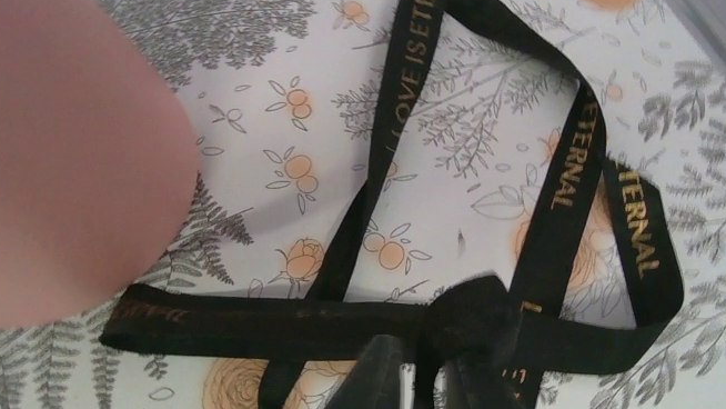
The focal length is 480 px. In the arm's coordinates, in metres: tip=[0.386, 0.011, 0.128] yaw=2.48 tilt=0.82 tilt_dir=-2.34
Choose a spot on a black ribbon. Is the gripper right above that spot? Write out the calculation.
Black ribbon: pixel (319, 327)
Spot straight below the gripper: (405, 369)
Offset right in the picture ≈ -0.036 m
Offset up in the picture ≈ 0.016 m
Picture right, in the arm's axes = (cos(yaw), sin(yaw)) = (cos(2.48), sin(2.48)) = (-0.789, 0.614)
Picture up, in the arm's axes = (-sin(yaw), cos(yaw)) = (-0.614, -0.789)
Move = offset right × picture right + offset up × picture up = -0.036 × (-0.789, 0.614) + 0.016 × (-0.614, -0.789) = (0.019, -0.035) m
New position = tip + move = (0.386, 0.011) + (0.019, -0.035) = (0.405, -0.024) m
Length of the move = √(0.019² + (-0.035)²) = 0.040 m
Lined up (within 0.02 m)? 0.040 ≥ 0.02, so no
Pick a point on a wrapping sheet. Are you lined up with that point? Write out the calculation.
Wrapping sheet: pixel (250, 1)
Spot straight below the gripper: (405, 369)
Offset right in the picture ≈ -0.086 m
Offset up in the picture ≈ 0.184 m
Picture right, in the arm's axes = (cos(yaw), sin(yaw)) = (cos(2.48), sin(2.48)) = (-0.789, 0.614)
Picture up, in the arm's axes = (-sin(yaw), cos(yaw)) = (-0.614, -0.789)
Move = offset right × picture right + offset up × picture up = -0.086 × (-0.789, 0.614) + 0.184 × (-0.614, -0.789) = (-0.045, -0.198) m
New position = tip + move = (0.386, 0.011) + (-0.045, -0.198) = (0.341, -0.187) m
Length of the move = √((-0.045)² + (-0.198)²) = 0.203 m
Lined up (within 0.02 m)? 0.203 ≥ 0.02, so no
